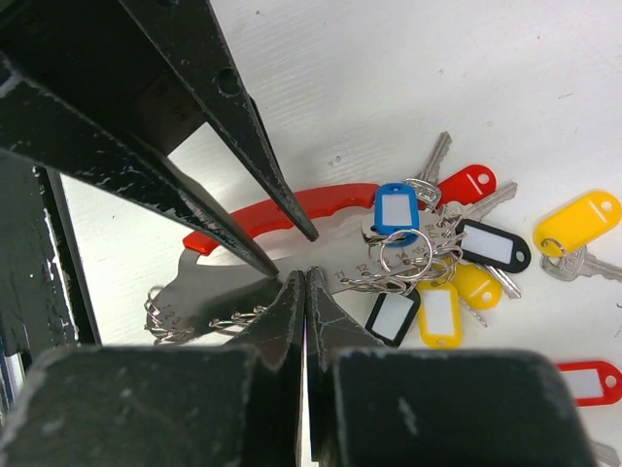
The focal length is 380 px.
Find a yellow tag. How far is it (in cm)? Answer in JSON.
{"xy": [480, 291], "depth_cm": 21.2}
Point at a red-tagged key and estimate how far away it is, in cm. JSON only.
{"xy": [595, 381], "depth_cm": 19.7}
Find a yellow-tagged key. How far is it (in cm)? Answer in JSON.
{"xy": [593, 214], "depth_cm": 20.4}
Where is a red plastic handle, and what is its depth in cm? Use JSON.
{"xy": [262, 218], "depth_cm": 20.8}
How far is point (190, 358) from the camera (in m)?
0.03
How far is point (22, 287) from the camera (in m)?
0.27
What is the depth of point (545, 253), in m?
0.21
